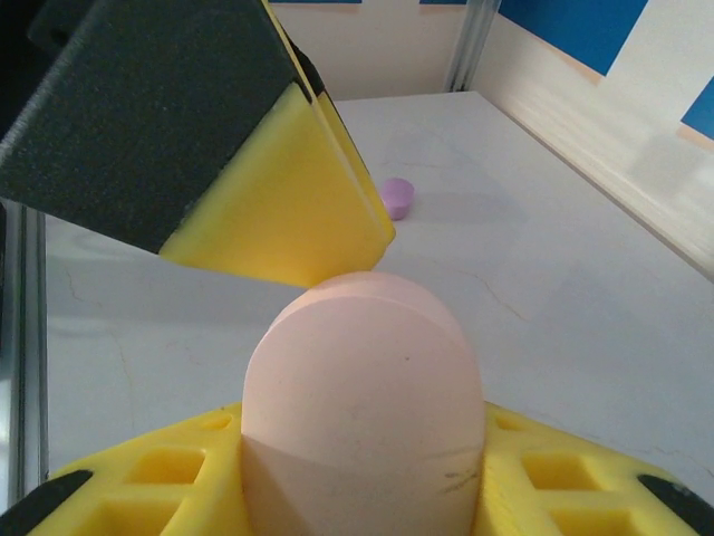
What's the depth to the pink charging case at [363, 413]?
(A) 7.6 centimetres
(B) 12.2 centimetres
(C) 4.7 centimetres
(D) 2.9 centimetres
=> (A)
Which object, the point at [372, 279] or the point at [538, 389], has more distance to the camera?
(A) the point at [538, 389]
(B) the point at [372, 279]
=> (A)
Say which is more distant from the camera: the point at [199, 490] or the point at [469, 232].
(A) the point at [469, 232]
(B) the point at [199, 490]
=> (A)
depth from camera for the point at [633, 237]
(A) 11.9 centimetres
(B) 126.6 centimetres
(C) 57.6 centimetres
(D) 26.2 centimetres
=> (C)
distance from camera to the point at [224, 355]?
(A) 64.8 centimetres
(B) 37.2 centimetres
=> (B)
Quick one: depth of the point at [269, 493]?
(A) 5.0 centimetres
(B) 3.3 centimetres
(C) 2.2 centimetres
(D) 7.5 centimetres
=> (D)
